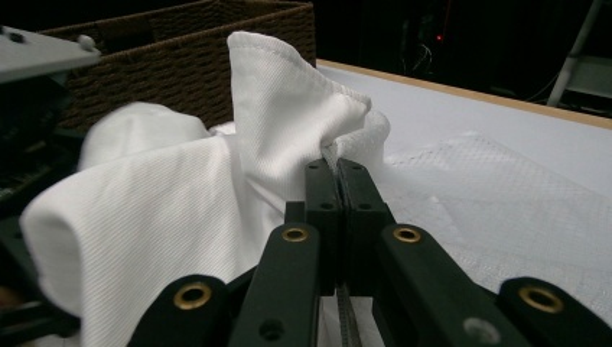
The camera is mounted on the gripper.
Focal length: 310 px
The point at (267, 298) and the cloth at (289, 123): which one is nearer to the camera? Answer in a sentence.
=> From the camera's viewpoint, the closer of the point at (267, 298) and the cloth at (289, 123) is the point at (267, 298).
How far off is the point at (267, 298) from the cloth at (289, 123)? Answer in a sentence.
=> The Euclidean distance from the cloth at (289, 123) to the point at (267, 298) measures 0.092 meters.
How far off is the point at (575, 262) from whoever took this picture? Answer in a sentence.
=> From where the picture was taken, the point at (575, 262) is about 0.214 meters away.
